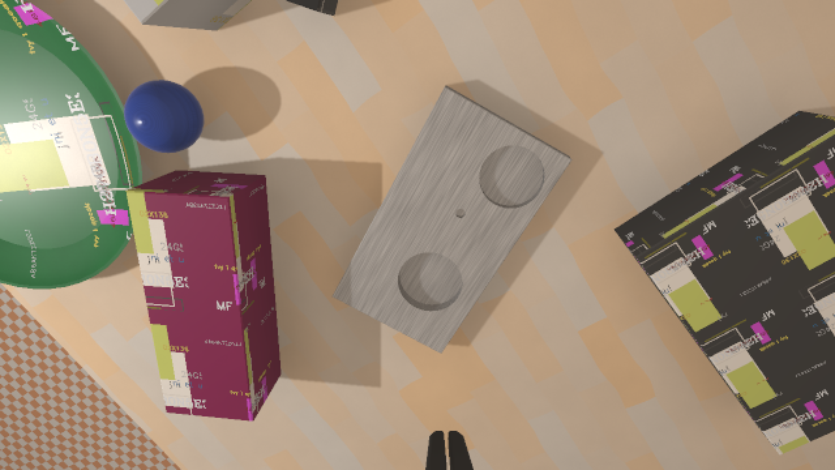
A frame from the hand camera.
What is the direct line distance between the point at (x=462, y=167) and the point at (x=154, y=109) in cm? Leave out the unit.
16.6
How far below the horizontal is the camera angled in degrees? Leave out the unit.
69
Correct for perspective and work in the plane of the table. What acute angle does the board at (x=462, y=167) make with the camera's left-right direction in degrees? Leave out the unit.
62
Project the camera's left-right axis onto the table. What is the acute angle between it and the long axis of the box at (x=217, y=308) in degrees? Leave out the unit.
88
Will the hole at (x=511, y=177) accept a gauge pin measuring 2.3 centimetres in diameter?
yes
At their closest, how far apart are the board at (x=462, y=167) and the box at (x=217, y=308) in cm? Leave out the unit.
4.2
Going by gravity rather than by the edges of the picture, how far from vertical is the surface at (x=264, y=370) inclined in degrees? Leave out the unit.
0
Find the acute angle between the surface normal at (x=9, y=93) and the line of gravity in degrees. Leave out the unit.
0
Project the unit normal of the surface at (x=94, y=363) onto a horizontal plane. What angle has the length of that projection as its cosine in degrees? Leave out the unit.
90
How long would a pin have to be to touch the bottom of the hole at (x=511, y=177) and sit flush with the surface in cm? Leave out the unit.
0.6
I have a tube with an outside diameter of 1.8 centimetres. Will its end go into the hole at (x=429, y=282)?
yes
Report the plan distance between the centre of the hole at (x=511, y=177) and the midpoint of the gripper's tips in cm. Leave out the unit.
3.9
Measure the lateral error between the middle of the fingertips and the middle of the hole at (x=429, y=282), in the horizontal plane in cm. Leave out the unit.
4.4
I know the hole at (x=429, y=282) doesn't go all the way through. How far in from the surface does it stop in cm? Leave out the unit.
0.9
